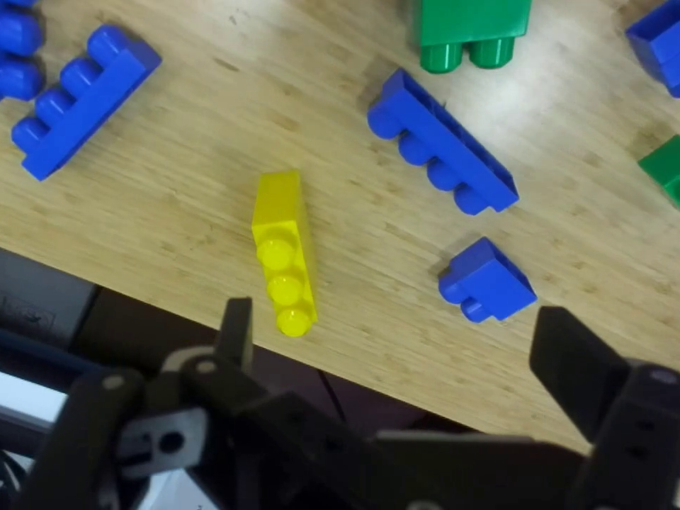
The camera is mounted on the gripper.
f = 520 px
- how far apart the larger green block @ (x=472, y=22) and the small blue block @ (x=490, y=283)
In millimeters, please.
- 209 mm
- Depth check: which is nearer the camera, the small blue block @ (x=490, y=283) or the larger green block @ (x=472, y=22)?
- the larger green block
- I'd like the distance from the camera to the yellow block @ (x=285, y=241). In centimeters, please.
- 33.9 cm
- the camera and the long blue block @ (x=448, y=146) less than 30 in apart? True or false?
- true
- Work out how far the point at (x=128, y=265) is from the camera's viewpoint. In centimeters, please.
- 46.1 cm
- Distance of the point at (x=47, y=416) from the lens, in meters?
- 0.523 m
